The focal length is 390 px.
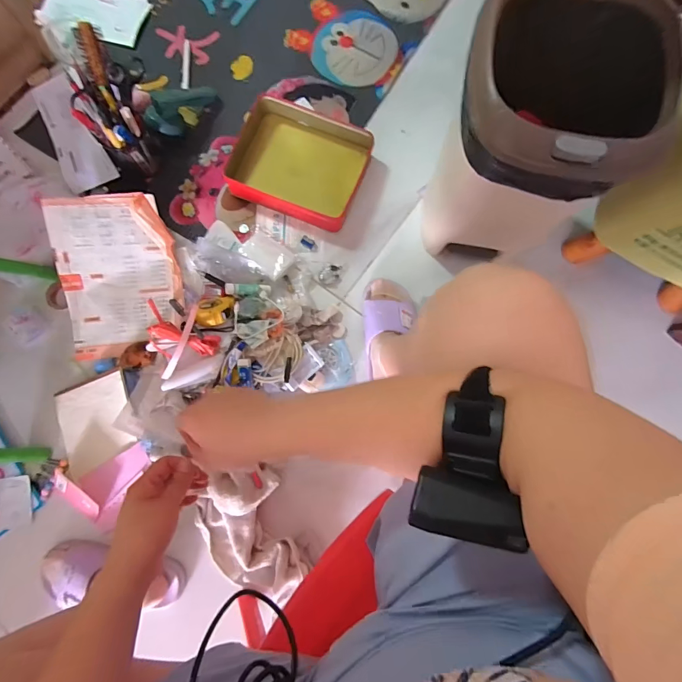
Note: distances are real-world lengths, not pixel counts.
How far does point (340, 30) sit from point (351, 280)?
57.4cm

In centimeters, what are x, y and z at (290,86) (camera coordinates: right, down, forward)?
(-10.6, -53.9, 81.8)

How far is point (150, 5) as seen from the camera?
2.788 feet

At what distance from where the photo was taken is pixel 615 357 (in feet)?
2.68

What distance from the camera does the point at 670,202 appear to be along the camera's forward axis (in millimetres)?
549

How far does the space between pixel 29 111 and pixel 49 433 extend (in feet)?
2.15

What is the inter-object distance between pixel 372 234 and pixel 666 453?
66.9 cm

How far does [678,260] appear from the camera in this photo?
1.978ft

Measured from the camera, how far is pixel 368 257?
77.0 cm

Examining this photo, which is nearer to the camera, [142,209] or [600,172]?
[600,172]

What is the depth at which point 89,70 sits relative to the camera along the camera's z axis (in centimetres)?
63.6

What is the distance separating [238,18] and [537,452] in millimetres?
1039

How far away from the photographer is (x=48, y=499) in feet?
2.25

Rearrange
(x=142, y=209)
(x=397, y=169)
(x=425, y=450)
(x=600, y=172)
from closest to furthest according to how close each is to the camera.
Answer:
(x=425, y=450) < (x=600, y=172) < (x=142, y=209) < (x=397, y=169)

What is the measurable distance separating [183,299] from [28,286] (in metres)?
0.29

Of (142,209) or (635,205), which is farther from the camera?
(142,209)

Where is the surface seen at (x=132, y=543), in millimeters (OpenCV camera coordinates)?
(-174, 169, 322)

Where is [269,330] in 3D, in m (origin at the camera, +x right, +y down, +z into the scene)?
(-0.122, -0.019, 0.661)

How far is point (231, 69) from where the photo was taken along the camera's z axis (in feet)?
2.73

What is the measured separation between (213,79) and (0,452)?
86.2 centimetres

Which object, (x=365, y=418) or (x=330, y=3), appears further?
(x=330, y=3)

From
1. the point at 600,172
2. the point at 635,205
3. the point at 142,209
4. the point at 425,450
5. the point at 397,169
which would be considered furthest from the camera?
the point at 397,169

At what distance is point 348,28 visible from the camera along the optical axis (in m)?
0.85
